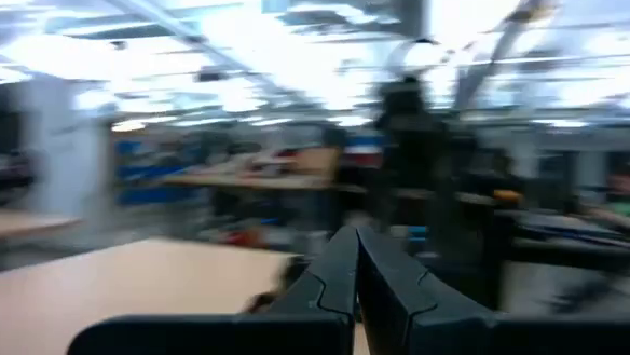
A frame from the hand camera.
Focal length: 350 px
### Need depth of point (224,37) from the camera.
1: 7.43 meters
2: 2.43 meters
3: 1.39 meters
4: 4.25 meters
4

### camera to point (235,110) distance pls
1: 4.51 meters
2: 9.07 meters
1

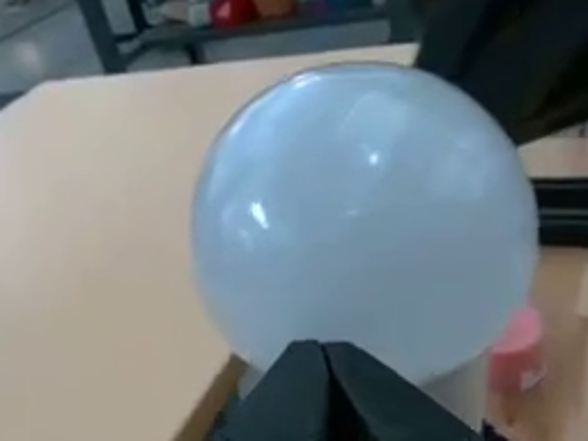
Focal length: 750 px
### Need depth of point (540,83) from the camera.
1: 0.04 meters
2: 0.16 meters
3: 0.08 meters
2

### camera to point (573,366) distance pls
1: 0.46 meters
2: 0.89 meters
1

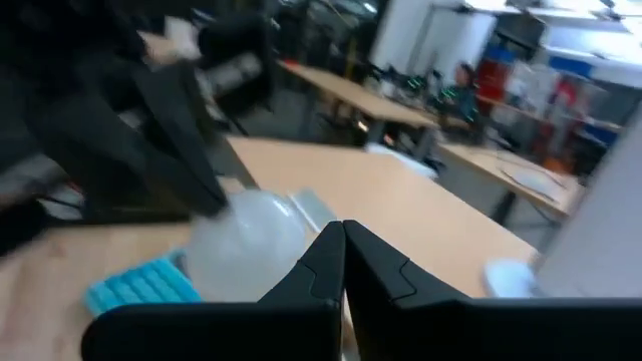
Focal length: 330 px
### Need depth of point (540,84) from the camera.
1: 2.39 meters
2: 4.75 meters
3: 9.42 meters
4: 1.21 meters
2

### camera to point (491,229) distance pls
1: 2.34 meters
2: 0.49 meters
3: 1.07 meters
3

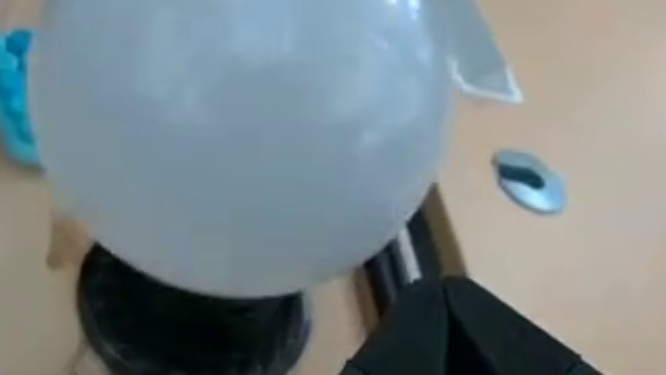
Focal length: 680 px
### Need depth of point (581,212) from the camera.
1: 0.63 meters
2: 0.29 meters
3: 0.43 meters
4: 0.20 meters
1

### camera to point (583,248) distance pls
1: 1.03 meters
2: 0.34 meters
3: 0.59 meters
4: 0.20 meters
3

